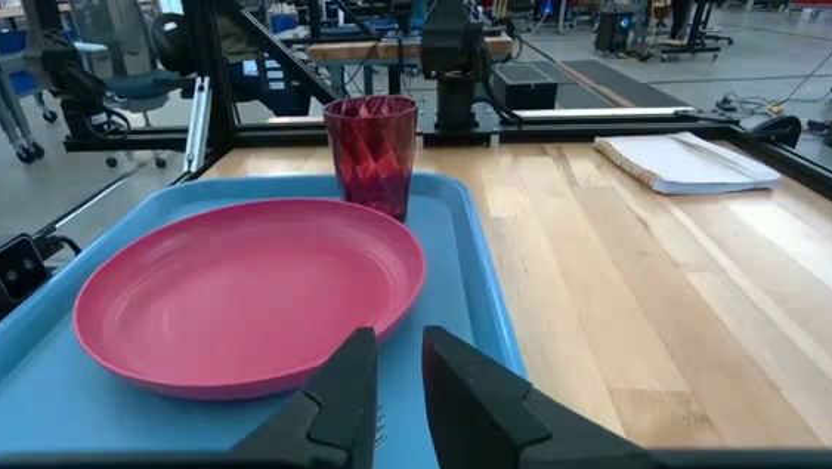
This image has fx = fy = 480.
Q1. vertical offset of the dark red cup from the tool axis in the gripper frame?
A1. 5 millimetres up

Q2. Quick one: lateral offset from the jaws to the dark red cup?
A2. 5 millimetres left

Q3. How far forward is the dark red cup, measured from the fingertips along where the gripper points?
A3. about 335 millimetres

